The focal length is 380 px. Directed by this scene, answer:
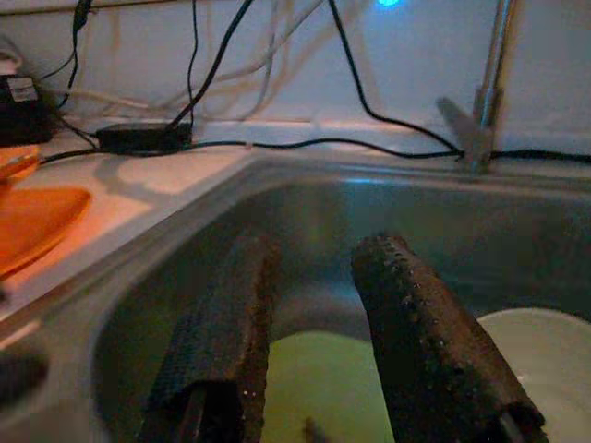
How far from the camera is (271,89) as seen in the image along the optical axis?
1.663 ft

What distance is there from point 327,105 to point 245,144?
5.17 inches

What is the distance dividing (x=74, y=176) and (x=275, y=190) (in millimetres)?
259

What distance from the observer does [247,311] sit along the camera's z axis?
6.6cm

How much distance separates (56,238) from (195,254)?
0.102 metres

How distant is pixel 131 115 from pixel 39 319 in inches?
18.28

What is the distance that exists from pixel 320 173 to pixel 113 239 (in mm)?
234

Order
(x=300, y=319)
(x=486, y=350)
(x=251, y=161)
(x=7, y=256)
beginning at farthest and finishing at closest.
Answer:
(x=251, y=161), (x=300, y=319), (x=7, y=256), (x=486, y=350)

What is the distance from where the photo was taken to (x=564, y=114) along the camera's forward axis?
16.20 inches

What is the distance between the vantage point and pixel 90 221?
334mm

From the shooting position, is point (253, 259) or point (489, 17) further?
point (489, 17)

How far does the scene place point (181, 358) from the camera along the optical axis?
2.37 inches

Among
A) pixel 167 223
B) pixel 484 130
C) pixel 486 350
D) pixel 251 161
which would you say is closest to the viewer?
pixel 486 350

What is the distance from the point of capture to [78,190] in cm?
34.9

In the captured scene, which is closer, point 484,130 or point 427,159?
point 484,130

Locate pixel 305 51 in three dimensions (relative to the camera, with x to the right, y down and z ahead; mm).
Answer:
(12, -206, 462)

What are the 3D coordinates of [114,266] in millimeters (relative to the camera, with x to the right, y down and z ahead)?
(-128, 36, 258)

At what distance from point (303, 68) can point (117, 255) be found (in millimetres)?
331

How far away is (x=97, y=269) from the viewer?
0.840 feet

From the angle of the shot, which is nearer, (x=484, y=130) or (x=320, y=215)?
(x=484, y=130)

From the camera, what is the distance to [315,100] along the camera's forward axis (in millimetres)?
496

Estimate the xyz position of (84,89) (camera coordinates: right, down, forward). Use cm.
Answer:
(-35.2, -20.9, 61.1)

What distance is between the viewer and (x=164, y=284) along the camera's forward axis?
0.276 metres
